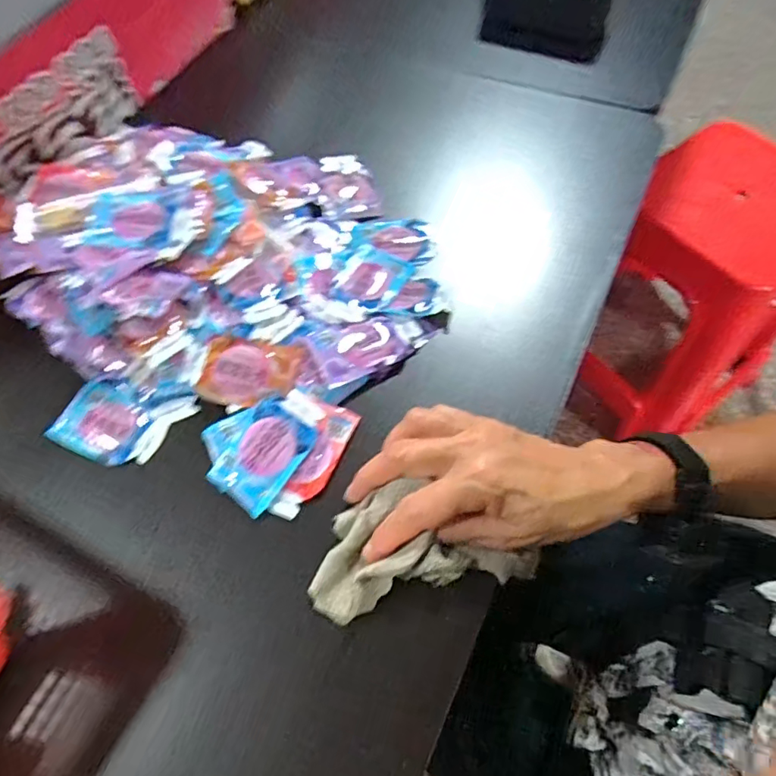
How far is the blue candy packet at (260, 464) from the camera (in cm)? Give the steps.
Edge pixels: (289, 395), (214, 485)
Actual span ~ 7.7 cm
Span in the image = sqrt((289 - 214)**2 + (485 - 395)**2) = 117 px
Focal length ~ 530 px
Depth = focal length * actual span / span in the image = 530 * 7.7 / 117 = 34.9 cm
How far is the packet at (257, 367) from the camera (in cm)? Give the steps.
Edge pixels: (203, 367), (297, 380)
Actual span ~ 6.7 cm
Span in the image = sqrt((297 - 203)**2 + (380 - 367)**2) = 95 px
Depth = focal length * actual span / span in the image = 530 * 6.7 / 95 = 37.4 cm
